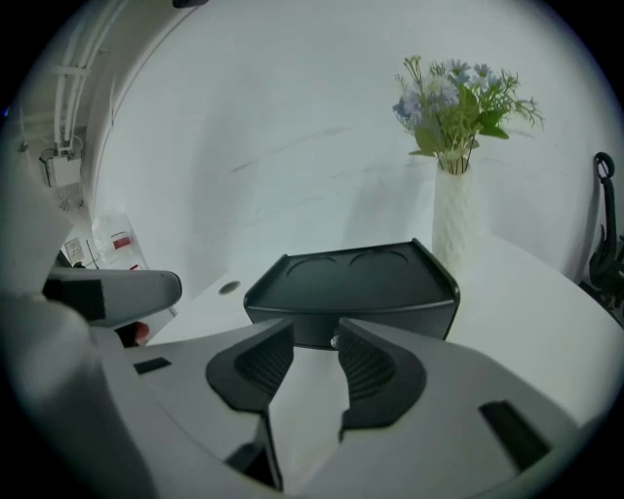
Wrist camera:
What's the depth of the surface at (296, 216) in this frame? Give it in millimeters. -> 375mm
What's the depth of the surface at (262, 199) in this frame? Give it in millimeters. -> 373mm
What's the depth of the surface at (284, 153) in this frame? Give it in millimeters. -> 320mm
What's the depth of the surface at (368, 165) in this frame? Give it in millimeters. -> 298mm
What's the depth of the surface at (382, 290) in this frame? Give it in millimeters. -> 147mm
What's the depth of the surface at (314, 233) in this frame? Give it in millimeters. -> 382mm
